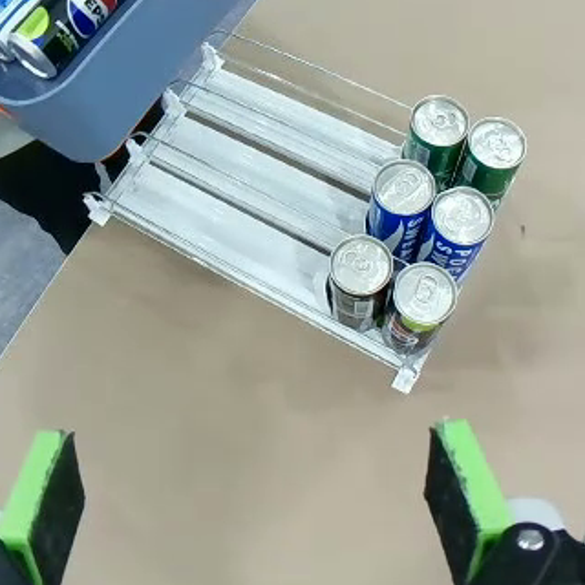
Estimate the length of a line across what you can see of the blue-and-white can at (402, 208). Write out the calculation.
Actual size ~ 4.7 cm
Opposite edges: (371, 200), (427, 216)
Apparent size = sqrt((427 - 371)**2 + (216 - 200)**2) = 58 px
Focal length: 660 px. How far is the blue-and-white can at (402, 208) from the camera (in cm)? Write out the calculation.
Distance = focal length * actual size / apparent size = 660 * 4.7 / 58 = 53.5 cm
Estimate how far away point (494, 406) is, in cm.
58.3
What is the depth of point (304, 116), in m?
0.720
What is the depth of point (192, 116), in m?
0.741
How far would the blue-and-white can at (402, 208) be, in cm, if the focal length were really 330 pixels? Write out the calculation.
Distance = focal length * actual size / apparent size = 330 * 4.7 / 58 = 26.7 cm
